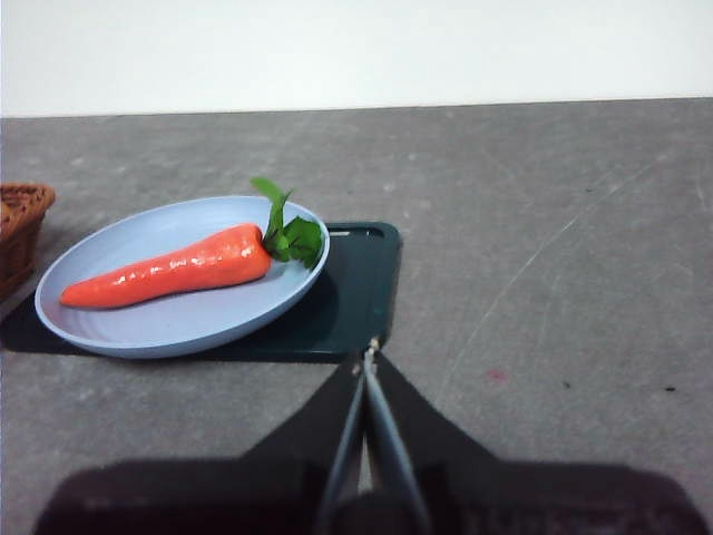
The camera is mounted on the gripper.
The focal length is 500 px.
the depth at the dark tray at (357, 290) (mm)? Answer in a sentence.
The dark tray at (357, 290) appears at a camera distance of 354 millimeters.

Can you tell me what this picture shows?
A gripper points toward a gray surface where an orange-red carrot with green leaves lies on a light-blue plate over a dark tray, with part of a wicker basket at the left edge.

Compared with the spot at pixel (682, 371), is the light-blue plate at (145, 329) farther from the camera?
yep

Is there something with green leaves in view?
Yes, there are green leaves at one end of the carrot.

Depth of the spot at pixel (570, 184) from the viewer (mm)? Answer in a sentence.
As far as I can tell, the spot at pixel (570, 184) is 475 millimeters from the camera.

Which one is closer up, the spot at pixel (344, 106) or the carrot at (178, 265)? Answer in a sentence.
Of the spot at pixel (344, 106) and the carrot at (178, 265), the one in front from the camera's view is the carrot at (178, 265).

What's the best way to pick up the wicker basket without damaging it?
Grip the rim gently and lift slowly.

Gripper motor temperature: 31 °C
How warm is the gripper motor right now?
The gripper motor is at 31 °C.

